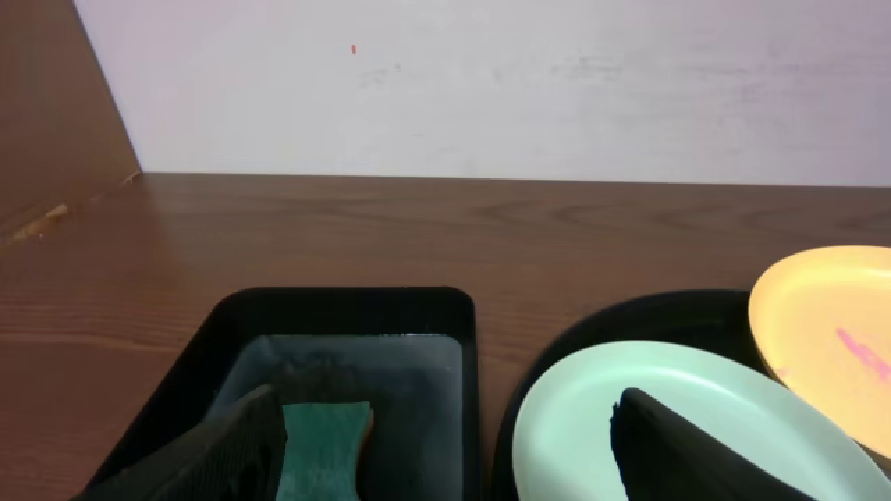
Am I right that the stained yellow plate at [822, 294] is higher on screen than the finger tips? yes
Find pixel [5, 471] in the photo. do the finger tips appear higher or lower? higher
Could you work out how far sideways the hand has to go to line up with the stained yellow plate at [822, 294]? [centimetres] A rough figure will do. 28 cm right
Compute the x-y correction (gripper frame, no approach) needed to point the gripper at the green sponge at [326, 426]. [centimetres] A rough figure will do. 7 cm left, 13 cm down
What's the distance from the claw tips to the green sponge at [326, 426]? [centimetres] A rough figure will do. ~18 cm
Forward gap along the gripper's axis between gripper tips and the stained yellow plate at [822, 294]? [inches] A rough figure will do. ~9 in
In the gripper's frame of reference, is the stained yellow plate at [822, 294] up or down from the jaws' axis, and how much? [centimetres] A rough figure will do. 11 cm down
